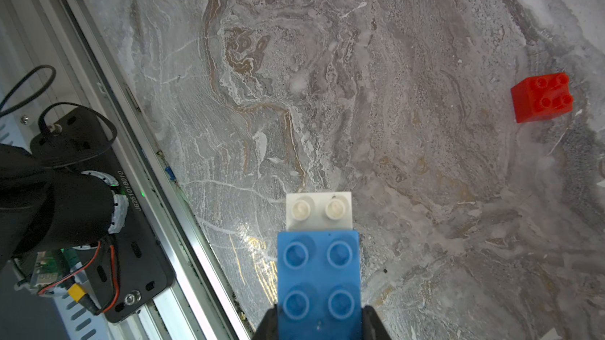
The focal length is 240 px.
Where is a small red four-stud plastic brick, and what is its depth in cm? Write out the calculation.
Position in the image: (542, 98)
Edges: (539, 76), (546, 119)
Apparent span = √((546 − 539)² + (119 − 76)²) = 44 px
Real span ≈ 3.5 cm
Distance from the camera = focal length × real span ÷ apparent span = 240 × 3.5 ÷ 44 = 19.1 cm
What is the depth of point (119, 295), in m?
0.228
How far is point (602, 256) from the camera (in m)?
0.209
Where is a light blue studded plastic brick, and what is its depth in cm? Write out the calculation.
Position in the image: (319, 308)
Edges: (278, 319), (361, 317)
Apparent span = √((361 − 278)² + (319 − 317)²) = 83 px
Real span ≈ 2.9 cm
Distance from the camera = focal length × real span ÷ apparent span = 240 × 2.9 ÷ 83 = 8.4 cm
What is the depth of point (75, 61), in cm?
26.7
